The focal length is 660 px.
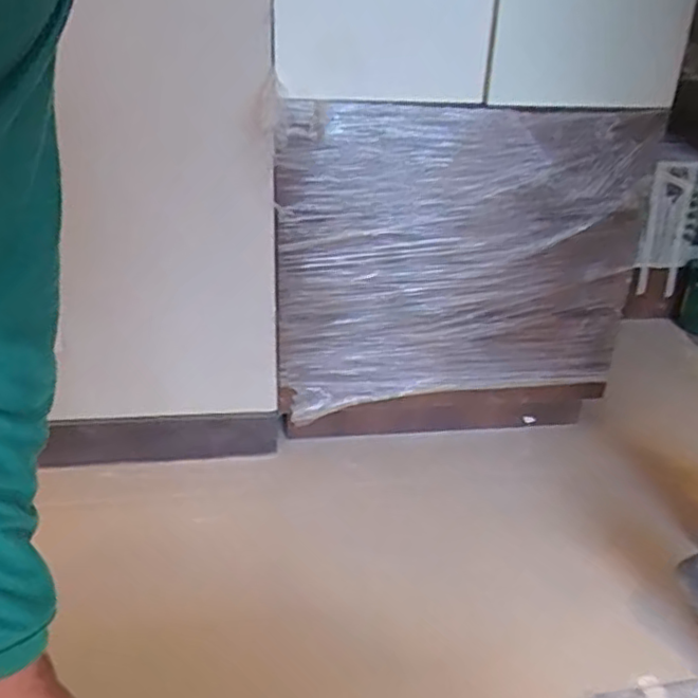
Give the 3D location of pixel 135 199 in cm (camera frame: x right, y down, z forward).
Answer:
(-41.6, -29.2, 129.4)

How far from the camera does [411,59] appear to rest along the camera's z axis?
134.6 cm

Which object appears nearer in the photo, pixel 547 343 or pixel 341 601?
pixel 341 601

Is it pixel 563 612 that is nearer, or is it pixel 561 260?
pixel 563 612

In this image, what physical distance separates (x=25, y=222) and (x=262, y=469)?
3.604 feet

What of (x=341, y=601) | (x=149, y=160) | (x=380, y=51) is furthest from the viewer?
(x=380, y=51)

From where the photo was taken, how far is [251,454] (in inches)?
53.45

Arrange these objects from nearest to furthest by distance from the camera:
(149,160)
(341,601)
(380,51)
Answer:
(341,601) < (149,160) < (380,51)

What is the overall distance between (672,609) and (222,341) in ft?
3.008

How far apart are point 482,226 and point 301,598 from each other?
0.752 m

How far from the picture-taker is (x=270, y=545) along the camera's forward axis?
1.210 meters

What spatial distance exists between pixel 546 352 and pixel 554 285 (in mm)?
147

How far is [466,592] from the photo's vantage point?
1.147 metres

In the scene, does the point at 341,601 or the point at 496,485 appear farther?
the point at 496,485

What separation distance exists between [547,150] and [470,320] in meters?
0.354

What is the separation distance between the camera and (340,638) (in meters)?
1.070

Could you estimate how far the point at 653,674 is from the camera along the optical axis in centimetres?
92.6

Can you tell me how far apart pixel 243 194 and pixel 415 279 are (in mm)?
364

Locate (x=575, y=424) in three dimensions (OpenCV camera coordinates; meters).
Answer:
(0.540, 0.180, 1.580)

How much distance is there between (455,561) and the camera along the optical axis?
123.0 cm

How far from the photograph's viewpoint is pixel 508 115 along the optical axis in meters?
1.185

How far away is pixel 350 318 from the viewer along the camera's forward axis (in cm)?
129.9

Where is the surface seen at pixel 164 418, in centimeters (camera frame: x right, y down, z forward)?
(-37.8, 14.2, 135.8)
